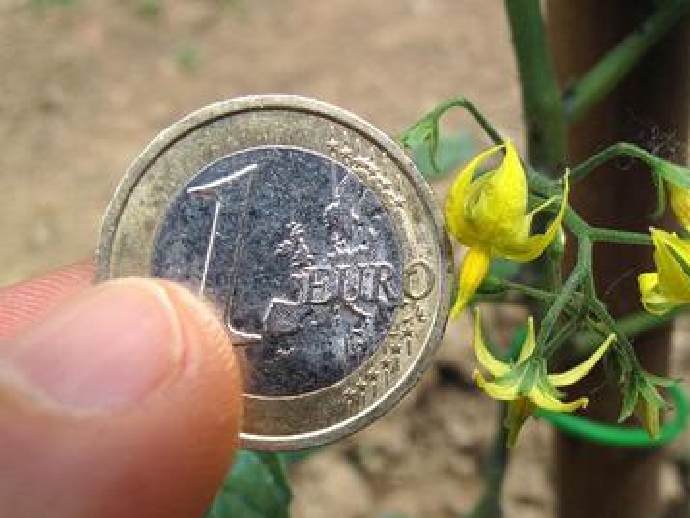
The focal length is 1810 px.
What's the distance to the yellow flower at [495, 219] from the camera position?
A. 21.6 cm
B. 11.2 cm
B. 11.2 cm
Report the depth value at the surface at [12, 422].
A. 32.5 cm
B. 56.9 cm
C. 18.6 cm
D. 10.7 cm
D. 10.7 cm
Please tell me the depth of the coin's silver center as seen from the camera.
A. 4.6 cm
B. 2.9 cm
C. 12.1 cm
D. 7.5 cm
C. 12.1 cm
